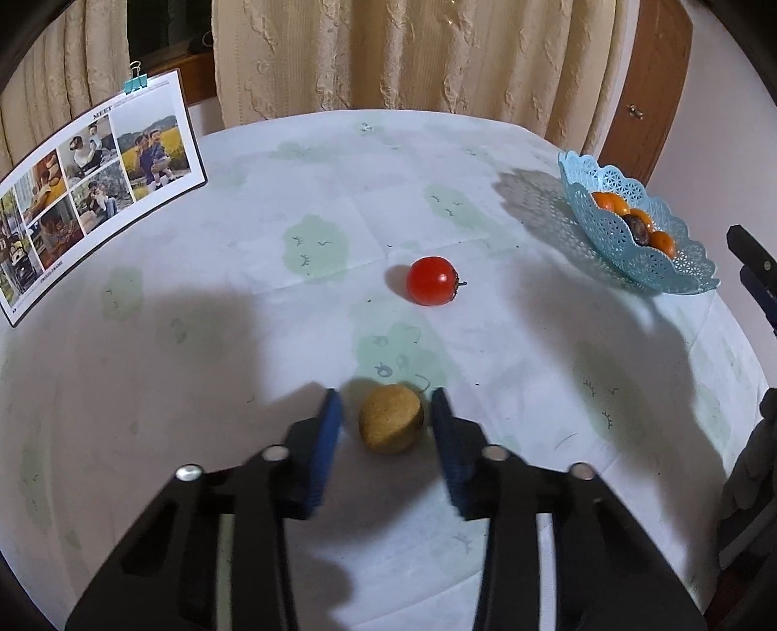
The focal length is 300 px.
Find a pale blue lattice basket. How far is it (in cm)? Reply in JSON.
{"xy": [573, 165], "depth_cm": 25.3}
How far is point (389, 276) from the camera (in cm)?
17.9
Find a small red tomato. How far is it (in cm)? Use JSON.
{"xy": [432, 279], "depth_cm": 15.5}
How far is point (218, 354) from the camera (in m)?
0.14
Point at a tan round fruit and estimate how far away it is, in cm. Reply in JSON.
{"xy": [392, 412], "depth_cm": 10.8}
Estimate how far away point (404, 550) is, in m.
0.09
